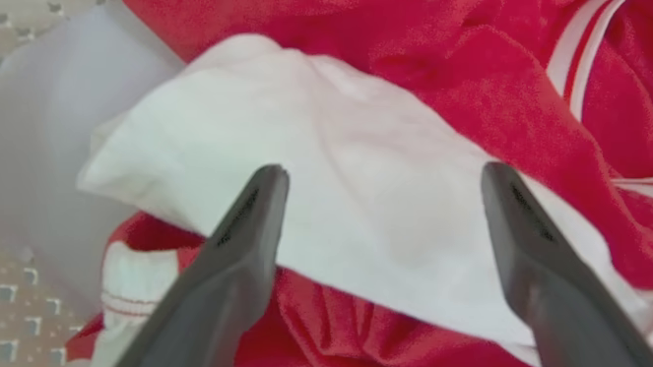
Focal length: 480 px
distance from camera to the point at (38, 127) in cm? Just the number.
17.9
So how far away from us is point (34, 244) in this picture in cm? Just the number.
18.9
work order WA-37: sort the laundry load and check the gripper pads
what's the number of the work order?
WA-37
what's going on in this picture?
two grey gripper fingers are held over a white piece of cloth lying on a pile of red fabric with white trim.
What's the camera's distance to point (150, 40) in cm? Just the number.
18.3
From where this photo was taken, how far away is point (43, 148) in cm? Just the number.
18.2
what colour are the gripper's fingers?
dark grey
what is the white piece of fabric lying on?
a pile of red fabric
